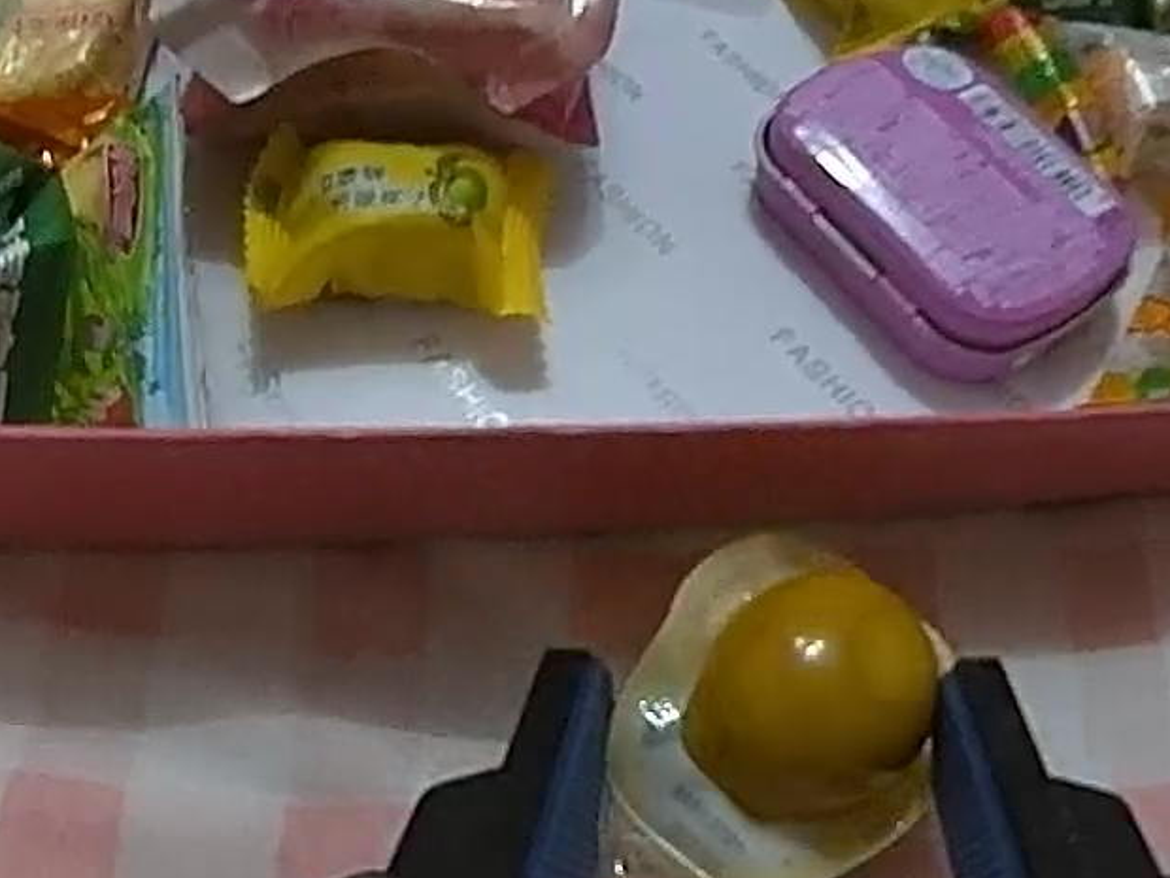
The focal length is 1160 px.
- the yellow candy @ (374, 219) distance from viewpoint (metres): 0.149
- the yellow candy @ (374, 219) width estimate (metres): 0.022
